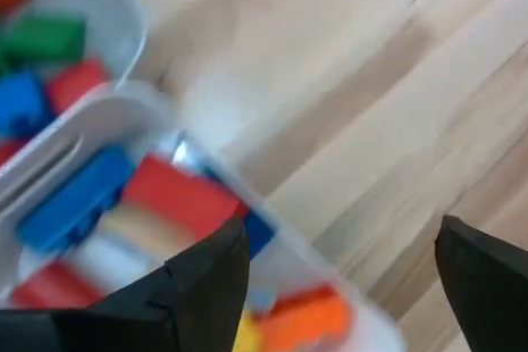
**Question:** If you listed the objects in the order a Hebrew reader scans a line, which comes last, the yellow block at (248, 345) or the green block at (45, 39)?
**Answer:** the green block

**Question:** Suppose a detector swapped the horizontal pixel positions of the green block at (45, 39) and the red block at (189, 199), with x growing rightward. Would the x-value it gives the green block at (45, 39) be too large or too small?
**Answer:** too large

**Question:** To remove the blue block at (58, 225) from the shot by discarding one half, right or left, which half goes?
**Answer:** left

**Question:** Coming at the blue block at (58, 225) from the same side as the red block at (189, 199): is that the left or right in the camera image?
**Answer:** right

